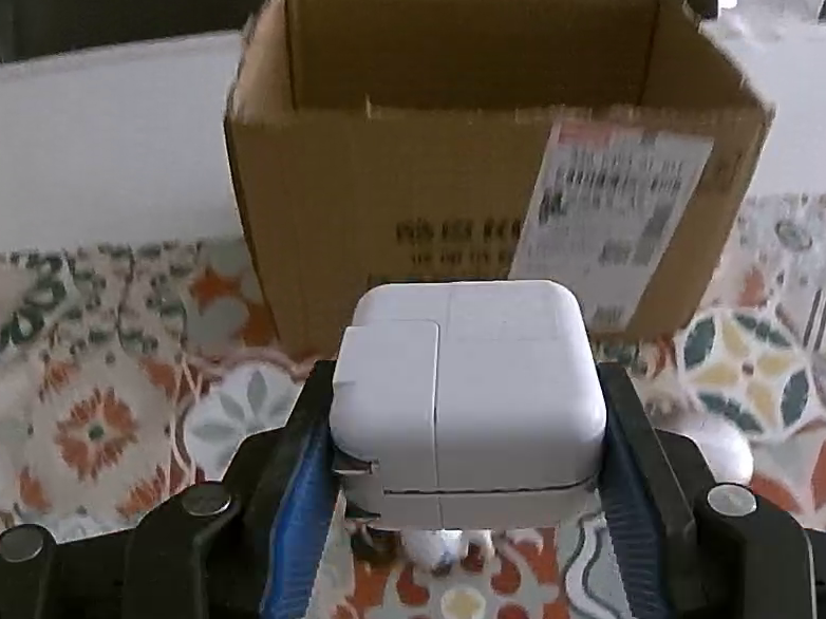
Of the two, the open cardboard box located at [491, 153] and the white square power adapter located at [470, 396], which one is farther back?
The open cardboard box
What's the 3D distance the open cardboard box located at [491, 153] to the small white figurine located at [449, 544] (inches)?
Around 6.5 in
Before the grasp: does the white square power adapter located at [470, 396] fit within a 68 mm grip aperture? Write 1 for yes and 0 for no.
1
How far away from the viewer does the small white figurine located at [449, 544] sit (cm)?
Around 25.1 cm
